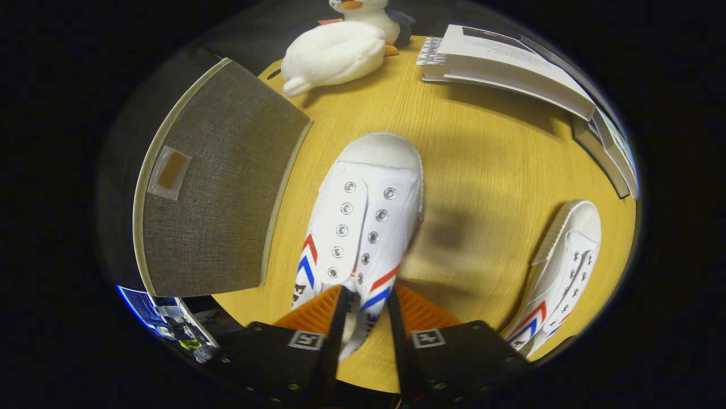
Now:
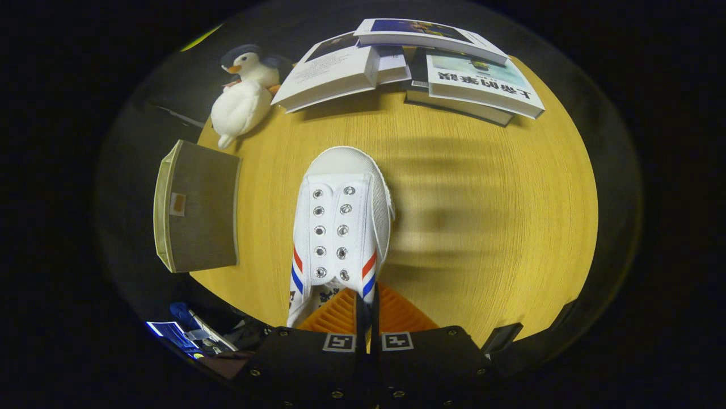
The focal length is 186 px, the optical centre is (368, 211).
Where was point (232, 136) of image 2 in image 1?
[311, 83]
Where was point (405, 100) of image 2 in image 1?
[573, 136]
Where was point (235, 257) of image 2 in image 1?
[260, 276]
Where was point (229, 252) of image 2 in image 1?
[252, 271]
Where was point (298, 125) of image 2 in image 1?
[438, 101]
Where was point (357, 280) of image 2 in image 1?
moved
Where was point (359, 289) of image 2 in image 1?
moved
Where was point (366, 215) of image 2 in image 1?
moved
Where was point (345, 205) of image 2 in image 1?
moved
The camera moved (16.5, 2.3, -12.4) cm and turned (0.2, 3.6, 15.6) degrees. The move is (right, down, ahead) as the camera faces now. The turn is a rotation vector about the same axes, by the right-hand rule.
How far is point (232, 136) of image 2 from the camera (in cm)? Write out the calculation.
Match in image 1: (311, 83)
Lens distortion: too large to triangulate
Depth by eye ≈ 30.6 cm
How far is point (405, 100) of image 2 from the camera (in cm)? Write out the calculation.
Match in image 1: (573, 136)
Lens distortion: too large to triangulate
Depth by eye ≈ 24.5 cm
